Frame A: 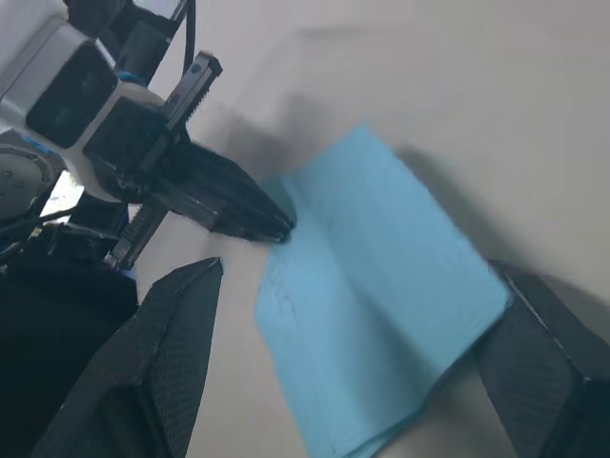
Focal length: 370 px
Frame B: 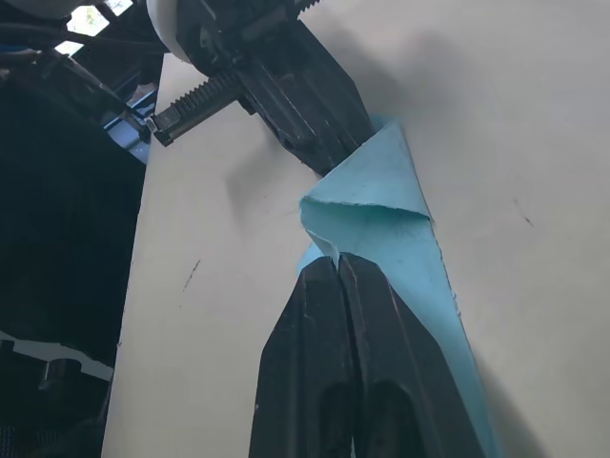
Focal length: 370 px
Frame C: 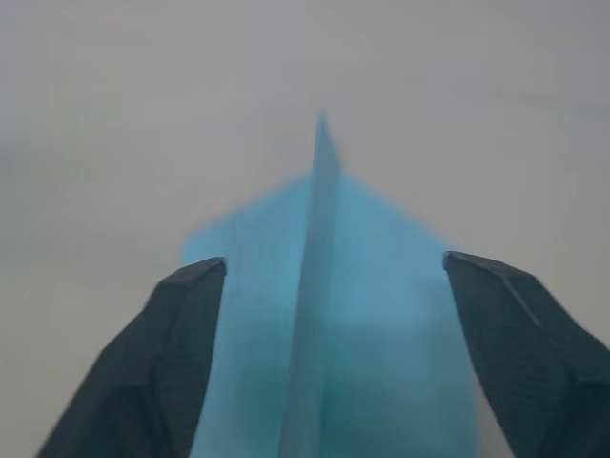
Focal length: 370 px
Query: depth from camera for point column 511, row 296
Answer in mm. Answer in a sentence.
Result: The image puts point column 511, row 296 at a depth of 70 mm.
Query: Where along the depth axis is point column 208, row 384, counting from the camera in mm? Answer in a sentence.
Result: The distance from the camera to point column 208, row 384 is 83 mm.
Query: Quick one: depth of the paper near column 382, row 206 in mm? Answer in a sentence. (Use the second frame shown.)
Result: The z-distance from the camera to the paper near column 382, row 206 is 118 mm.
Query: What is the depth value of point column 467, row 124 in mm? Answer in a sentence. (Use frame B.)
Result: Point column 467, row 124 lies at roughly 140 mm from the camera.
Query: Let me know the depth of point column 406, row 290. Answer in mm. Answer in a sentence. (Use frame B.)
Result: The z-distance from the camera to point column 406, row 290 is 100 mm.
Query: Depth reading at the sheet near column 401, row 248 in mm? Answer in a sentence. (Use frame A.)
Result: Relative to the camera, the sheet near column 401, row 248 sits at a depth of 109 mm.
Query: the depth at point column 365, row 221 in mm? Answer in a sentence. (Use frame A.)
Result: The camera sees point column 365, row 221 at a depth of 122 mm.
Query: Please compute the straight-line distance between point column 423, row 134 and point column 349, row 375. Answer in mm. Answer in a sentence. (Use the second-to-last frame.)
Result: Point column 423, row 134 and point column 349, row 375 are 113 mm apart.
